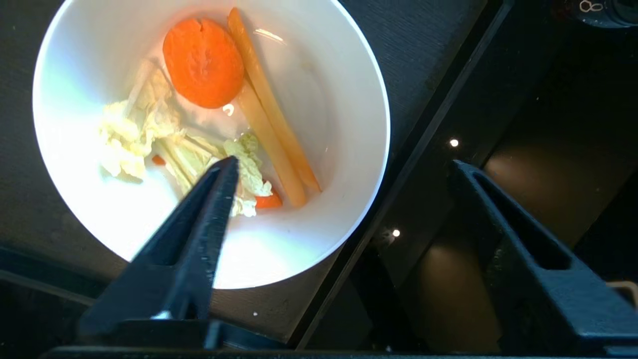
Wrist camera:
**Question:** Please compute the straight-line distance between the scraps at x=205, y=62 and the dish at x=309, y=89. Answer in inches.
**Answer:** 1.8 inches

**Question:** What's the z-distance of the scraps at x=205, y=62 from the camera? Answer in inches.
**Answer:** 5.4 inches

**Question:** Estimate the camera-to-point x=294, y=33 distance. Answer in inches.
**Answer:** 5.4 inches

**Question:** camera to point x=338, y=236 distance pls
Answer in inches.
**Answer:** 5.1 inches

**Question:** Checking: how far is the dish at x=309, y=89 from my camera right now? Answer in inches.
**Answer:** 5.9 inches

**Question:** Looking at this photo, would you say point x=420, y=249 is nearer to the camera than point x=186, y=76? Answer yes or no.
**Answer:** no

